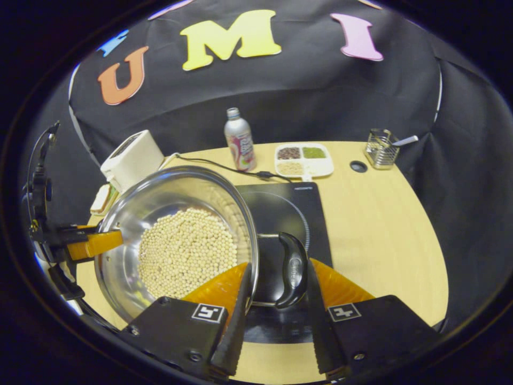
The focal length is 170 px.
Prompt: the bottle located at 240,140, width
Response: The true width of the bottle located at 240,140 is 6.5 cm.

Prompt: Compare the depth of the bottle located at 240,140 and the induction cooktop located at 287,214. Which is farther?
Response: Comparing the bottle located at 240,140 with the induction cooktop located at 287,214, the object at greater depth is the bottle.

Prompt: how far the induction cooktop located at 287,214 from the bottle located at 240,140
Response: The direct distance between the induction cooktop located at 287,214 and the bottle located at 240,140 works out to 23.1 cm.

